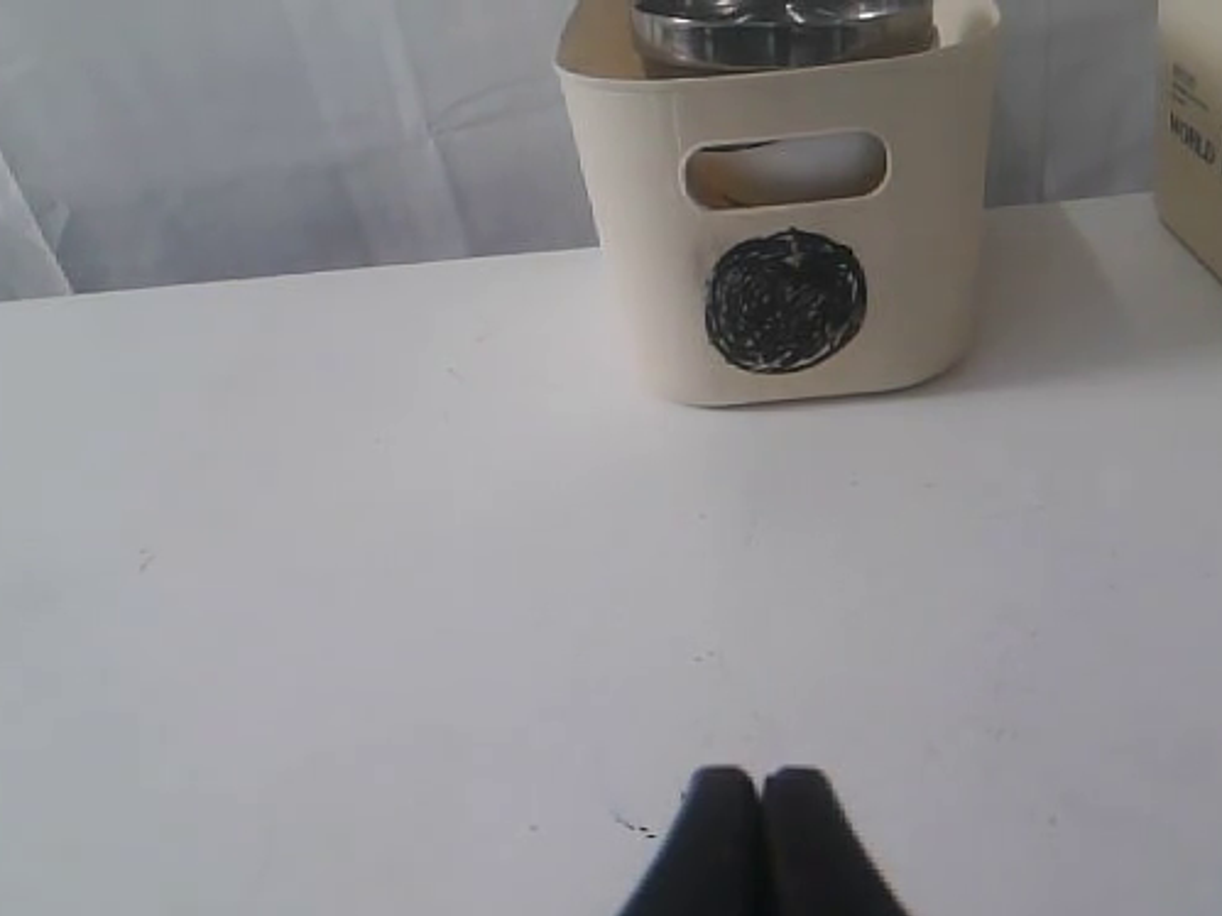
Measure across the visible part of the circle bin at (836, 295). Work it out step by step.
Physical size: about 15.5 cm
Edge pixels: (593, 203), (983, 203)
Size in the image = 983 - 593 = 390 px
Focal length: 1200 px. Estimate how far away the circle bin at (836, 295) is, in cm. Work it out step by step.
Distance = focal length * physical size / size in the image = 1200 * 15.5 / 390 = 47.7 cm
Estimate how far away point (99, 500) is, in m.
0.52
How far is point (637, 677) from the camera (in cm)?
38.7
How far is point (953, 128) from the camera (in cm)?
45.2
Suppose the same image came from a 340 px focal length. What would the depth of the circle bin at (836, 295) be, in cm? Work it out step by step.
Distance = focal length * physical size / size in the image = 340 * 15.5 / 390 = 13.5 cm
